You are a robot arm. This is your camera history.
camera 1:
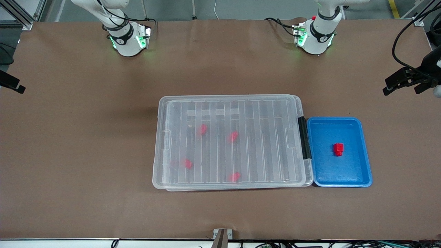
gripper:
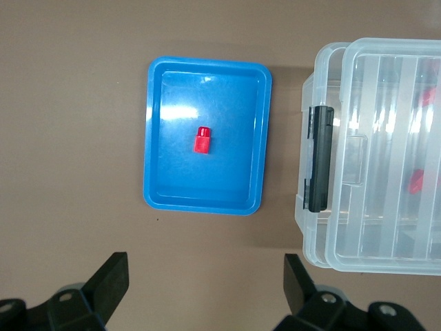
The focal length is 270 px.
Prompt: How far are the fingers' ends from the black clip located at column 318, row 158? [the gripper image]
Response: ~13.2 inches

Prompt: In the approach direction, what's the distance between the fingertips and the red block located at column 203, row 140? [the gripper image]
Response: ~16.6 inches

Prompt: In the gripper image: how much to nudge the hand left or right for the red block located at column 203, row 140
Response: 1.2 inches to the left

